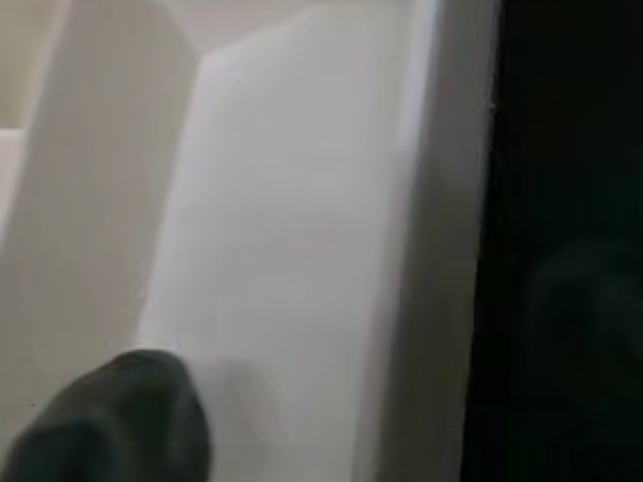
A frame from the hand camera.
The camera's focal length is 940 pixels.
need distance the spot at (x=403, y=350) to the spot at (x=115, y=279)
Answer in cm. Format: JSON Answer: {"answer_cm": 6.0}
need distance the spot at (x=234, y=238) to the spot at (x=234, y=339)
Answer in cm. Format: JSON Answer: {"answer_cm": 1.8}
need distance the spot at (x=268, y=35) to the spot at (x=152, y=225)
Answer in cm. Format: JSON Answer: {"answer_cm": 3.8}
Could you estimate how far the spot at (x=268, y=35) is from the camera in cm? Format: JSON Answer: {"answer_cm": 15.8}
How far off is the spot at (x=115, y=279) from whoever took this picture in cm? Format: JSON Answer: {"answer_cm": 13.8}
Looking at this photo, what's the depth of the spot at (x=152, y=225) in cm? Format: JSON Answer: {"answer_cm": 14.7}
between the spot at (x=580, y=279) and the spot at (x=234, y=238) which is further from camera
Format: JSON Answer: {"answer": "spot at (x=234, y=238)"}
